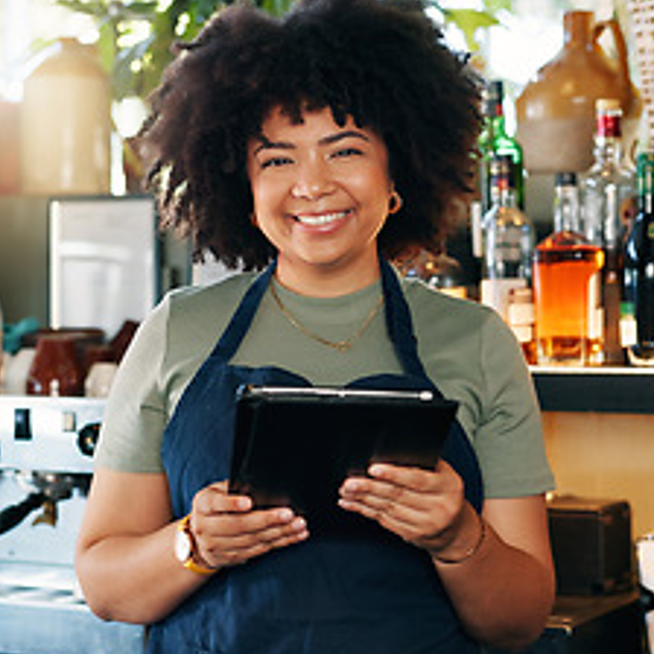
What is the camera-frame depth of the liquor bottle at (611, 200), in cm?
216.2
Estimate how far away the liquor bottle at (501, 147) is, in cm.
223.3
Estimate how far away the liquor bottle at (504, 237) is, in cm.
217.4
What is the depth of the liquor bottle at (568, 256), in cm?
208.6
